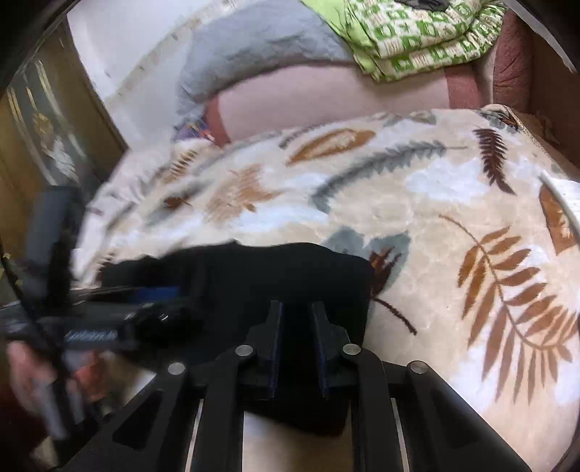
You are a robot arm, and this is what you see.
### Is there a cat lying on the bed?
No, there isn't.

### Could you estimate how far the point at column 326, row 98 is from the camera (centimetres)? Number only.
45.0

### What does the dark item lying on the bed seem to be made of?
Fabric

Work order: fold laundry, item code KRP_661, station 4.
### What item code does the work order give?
KRP_661

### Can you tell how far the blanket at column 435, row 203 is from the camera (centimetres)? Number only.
19.2

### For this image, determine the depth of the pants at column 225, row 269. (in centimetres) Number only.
19.5

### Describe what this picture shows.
A dark piece of clothing lies on a bed with a leaf-print cover, with pillows and bedding behind it and a hand-held gripper on the left.

